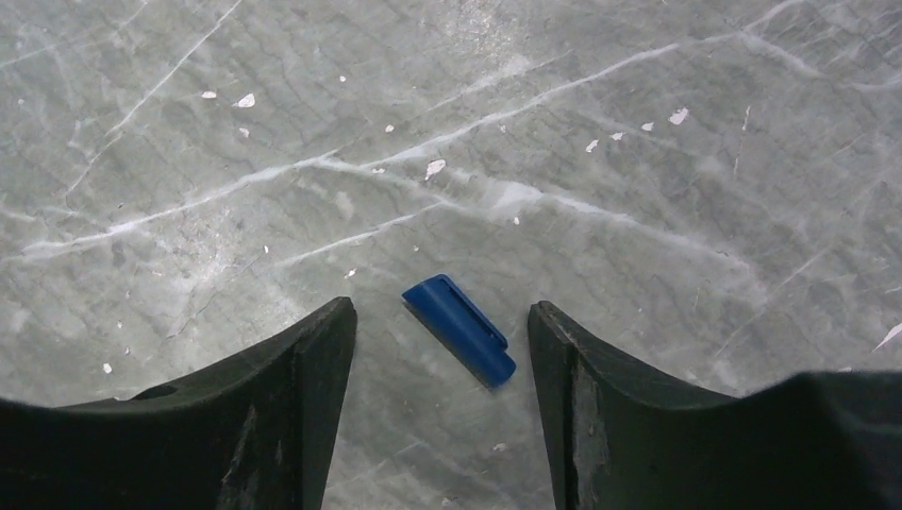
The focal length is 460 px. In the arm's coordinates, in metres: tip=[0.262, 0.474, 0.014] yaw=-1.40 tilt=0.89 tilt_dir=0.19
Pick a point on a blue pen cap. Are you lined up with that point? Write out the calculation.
Blue pen cap: pixel (443, 307)
Going straight down, the gripper lands at: (441, 310)
Gap right in the picture ≈ 0.001 m
Gap up in the picture ≈ 0.001 m
Picture right, in the arm's axes = (cos(yaw), sin(yaw)) = (cos(-1.40), sin(-1.40)) = (0.170, -0.985)
Picture up, in the arm's axes = (-sin(yaw), cos(yaw)) = (0.985, 0.170)
Move = gap right × picture right + gap up × picture up = 0.001 × (0.170, -0.985) + 0.001 × (0.985, 0.170) = (0.001, -0.001) m
Goal = tip + move = (0.262, 0.474) + (0.001, -0.001) = (0.263, 0.473) m
Length of the move = √(0.001² + (-0.001)²) = 0.001 m
Lined up (within 0.02 m)? 0.001 < 0.02, so yes
